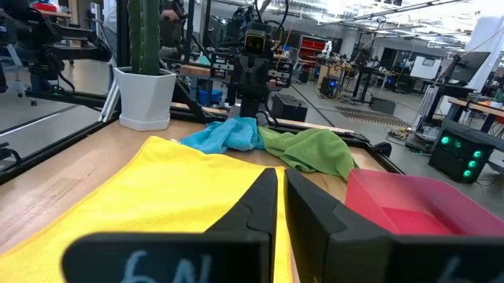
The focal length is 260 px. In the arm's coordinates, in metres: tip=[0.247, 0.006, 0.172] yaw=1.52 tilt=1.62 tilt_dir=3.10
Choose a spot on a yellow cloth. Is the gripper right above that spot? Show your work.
Yellow cloth: pixel (179, 185)
Going straight down, the gripper lands: below the picture
Gap right in the picture ≈ -0.108 m
Gap up in the picture ≈ 0.291 m
Picture right, in the arm's axes = (cos(yaw), sin(yaw)) = (cos(1.52), sin(1.52)) = (0.051, 0.999)
Picture up, in the arm's axes = (-sin(yaw), cos(yaw)) = (-0.999, 0.051)
Move = gap right * picture right + gap up * picture up = -0.108 * (0.051, 0.999) + 0.291 * (-0.999, 0.051) = (-0.296, -0.093) m
Goal = tip + move = (0.247, 0.006) + (-0.296, -0.093) = (-0.049, -0.087) m
Length of the move = sqrt((-0.296)^2 + (-0.093)^2) = 0.310 m
Lined up (within 0.02 m)? 0.310 >= 0.02, so no
